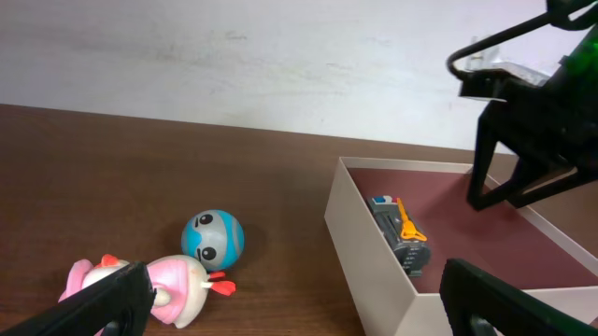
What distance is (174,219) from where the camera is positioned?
357 millimetres

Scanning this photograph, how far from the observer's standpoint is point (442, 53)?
58.7 cm

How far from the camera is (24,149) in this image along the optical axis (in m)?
0.432

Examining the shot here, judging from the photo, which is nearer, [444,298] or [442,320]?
[444,298]

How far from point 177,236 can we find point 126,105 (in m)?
0.365

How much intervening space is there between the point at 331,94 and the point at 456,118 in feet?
0.946

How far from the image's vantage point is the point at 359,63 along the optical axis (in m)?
0.579

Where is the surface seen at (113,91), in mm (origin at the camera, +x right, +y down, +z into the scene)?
(-346, -143, 558)

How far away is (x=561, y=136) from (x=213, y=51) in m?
0.511

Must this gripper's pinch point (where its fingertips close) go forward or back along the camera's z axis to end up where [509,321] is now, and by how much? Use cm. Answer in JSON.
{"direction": "back", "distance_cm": 2.9}

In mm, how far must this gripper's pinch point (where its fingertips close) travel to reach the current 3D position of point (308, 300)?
217

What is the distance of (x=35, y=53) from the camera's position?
51.4cm

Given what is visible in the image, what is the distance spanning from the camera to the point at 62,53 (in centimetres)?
51.8

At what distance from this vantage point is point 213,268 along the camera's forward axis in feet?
0.913

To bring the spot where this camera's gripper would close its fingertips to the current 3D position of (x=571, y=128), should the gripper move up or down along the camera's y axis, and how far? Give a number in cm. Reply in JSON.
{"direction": "up", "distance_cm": 5.9}

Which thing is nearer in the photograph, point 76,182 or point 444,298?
point 444,298

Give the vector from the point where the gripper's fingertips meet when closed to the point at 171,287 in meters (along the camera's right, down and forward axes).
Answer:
(-0.097, 0.057, 0.135)

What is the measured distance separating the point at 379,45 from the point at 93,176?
0.516 m

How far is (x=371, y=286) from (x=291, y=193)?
7.81 inches

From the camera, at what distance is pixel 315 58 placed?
56.5cm

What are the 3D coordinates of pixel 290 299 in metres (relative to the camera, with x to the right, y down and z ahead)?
(-0.010, 0.125, 0.289)

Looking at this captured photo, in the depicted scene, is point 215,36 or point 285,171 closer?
point 285,171

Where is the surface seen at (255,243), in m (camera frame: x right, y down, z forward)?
(-0.051, 0.085, 0.346)

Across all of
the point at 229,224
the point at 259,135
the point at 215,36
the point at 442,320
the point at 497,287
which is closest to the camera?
the point at 497,287

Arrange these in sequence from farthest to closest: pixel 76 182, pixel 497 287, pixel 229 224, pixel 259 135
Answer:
pixel 259 135, pixel 76 182, pixel 229 224, pixel 497 287

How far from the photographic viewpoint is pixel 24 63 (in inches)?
20.47

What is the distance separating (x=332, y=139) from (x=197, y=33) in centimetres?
32.0
